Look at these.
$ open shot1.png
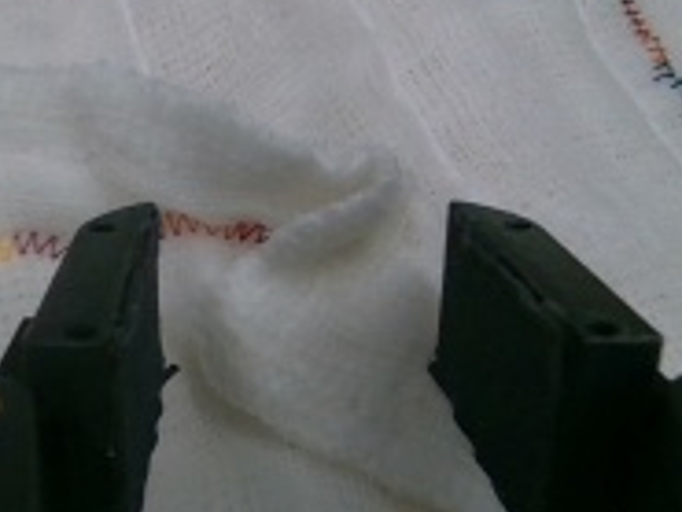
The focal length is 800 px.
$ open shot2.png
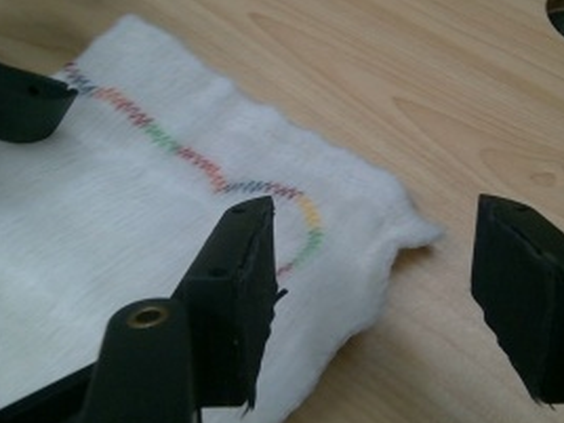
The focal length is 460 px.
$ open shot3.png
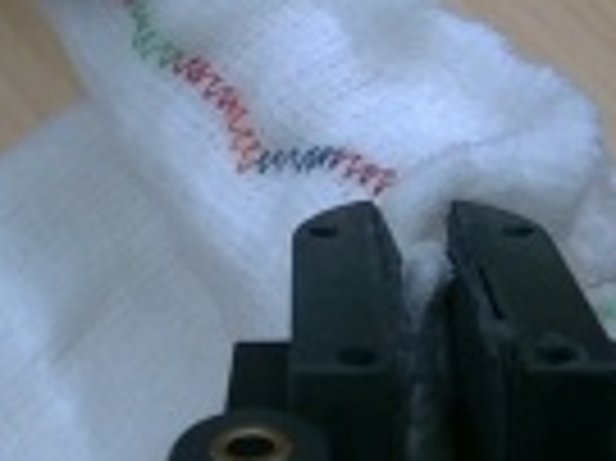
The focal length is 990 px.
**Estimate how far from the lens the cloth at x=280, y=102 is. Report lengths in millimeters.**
It's about 114 mm away.

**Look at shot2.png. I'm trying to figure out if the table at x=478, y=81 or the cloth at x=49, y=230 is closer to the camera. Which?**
It's the cloth.

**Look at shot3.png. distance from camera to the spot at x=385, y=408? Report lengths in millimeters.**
Close to 71 mm.

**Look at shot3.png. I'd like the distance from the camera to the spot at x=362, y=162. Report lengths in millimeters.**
Somewhere near 107 mm.

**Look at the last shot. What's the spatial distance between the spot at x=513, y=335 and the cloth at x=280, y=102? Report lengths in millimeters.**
I get 48 mm.

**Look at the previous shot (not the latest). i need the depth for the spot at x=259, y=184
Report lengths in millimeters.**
Estimated at 148 mm.

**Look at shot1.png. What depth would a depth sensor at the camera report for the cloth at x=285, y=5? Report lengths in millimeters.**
156 mm, roughly.

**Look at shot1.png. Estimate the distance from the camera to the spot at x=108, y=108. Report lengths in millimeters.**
Depth: 128 mm.

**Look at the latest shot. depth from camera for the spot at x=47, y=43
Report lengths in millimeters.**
Looks like 241 mm.

